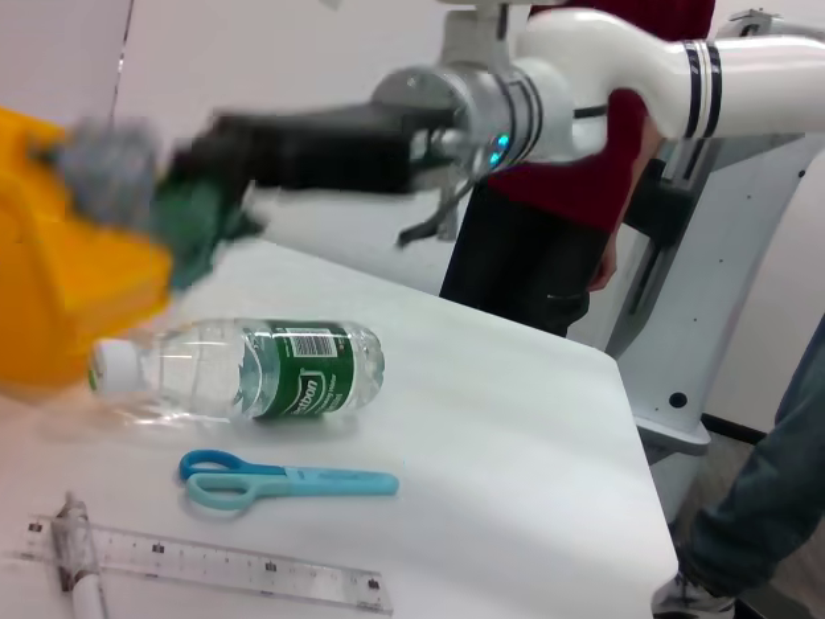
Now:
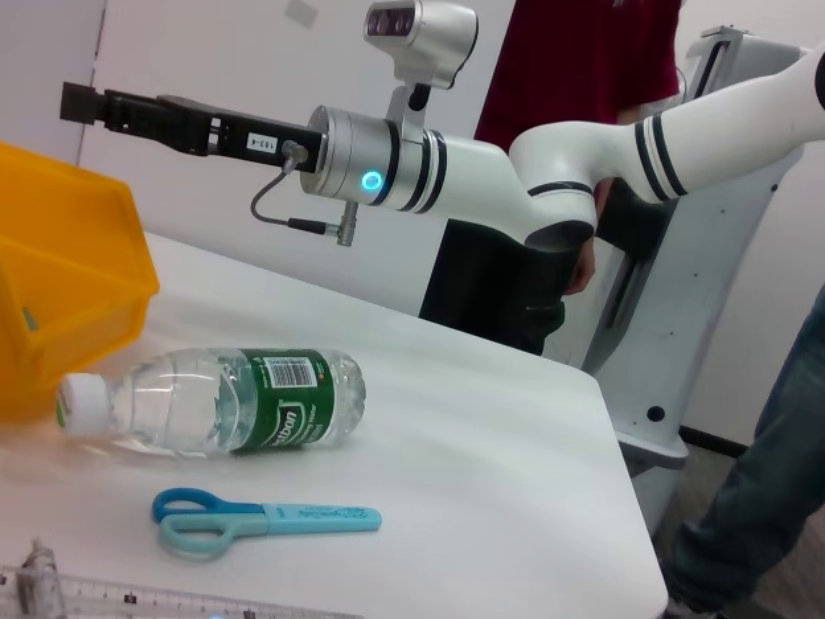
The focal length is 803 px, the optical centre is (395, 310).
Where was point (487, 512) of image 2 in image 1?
[501, 482]
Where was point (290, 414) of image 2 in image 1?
[311, 383]
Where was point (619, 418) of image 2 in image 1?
[640, 404]
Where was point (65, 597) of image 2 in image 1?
[96, 545]
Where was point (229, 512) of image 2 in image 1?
[252, 473]
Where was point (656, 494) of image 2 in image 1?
[676, 479]
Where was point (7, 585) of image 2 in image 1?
[42, 532]
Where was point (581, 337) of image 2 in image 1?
[604, 322]
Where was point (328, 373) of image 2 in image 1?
[348, 344]
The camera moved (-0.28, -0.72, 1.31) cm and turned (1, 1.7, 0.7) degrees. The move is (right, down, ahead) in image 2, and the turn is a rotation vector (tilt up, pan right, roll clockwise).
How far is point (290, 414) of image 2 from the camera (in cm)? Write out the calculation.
In image 1: (311, 383)
Lens distortion: small
Without the rotation = (311, 383) rotated by (-1, -1.7, -0.7) degrees = (288, 399)
Parallax in y = 399 - 414 = -15 px
Pixels from centre = 399 - 310 = 89 px
Depth = (focal length · move down - pixels from centre · move ahead) / parallax = (803 · (-0.72) - 89 · 1.31) / (-15) = (-578.16 - 116.59) / (-15) = -694.75 / (-15) = 46.3 cm
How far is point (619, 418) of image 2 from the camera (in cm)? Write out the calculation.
In image 1: (640, 404)
Lens distortion: small
Without the rotation = (640, 404) rotated by (-1, -1.7, -0.7) degrees = (616, 415)
Parallax in x = 616 - 619 = -3 px, too small to triangulate
Depth by eye ≈ 214.1 cm
